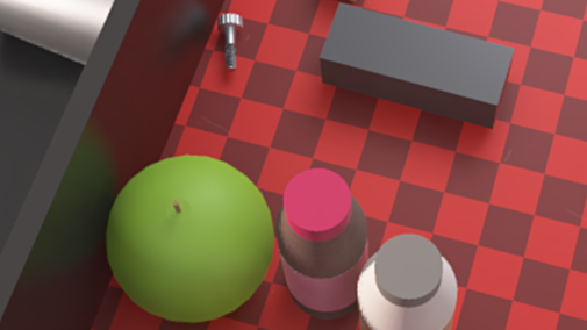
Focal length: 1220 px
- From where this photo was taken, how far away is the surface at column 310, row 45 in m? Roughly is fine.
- About 0.70 m.
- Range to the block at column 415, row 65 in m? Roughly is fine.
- Estimated at 0.66 m.
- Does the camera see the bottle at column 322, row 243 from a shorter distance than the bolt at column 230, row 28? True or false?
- true
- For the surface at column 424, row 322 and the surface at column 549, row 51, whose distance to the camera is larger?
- The surface at column 549, row 51, I'd say.
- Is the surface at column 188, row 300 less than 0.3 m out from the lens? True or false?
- false
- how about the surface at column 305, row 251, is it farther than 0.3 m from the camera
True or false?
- true
